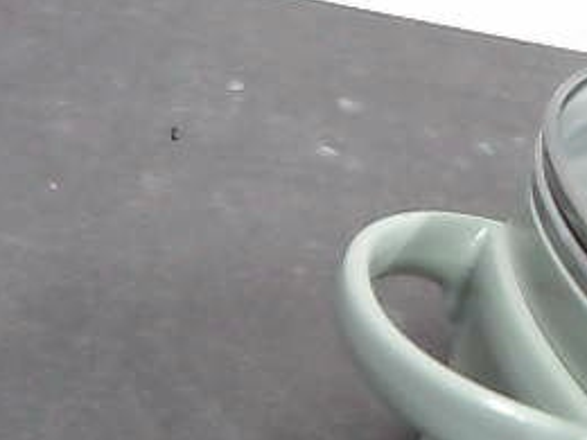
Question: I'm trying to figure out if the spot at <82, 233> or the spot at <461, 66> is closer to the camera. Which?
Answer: the spot at <82, 233>

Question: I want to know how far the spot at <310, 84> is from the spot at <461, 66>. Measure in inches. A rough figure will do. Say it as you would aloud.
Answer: five inches

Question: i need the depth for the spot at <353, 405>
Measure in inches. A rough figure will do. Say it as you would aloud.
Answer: fourteen inches

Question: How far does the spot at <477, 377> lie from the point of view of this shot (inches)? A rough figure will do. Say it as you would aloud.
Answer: eight inches

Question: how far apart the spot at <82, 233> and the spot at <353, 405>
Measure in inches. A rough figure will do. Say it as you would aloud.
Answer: five inches

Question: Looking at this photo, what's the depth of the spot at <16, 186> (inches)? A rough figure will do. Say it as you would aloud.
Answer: seventeen inches

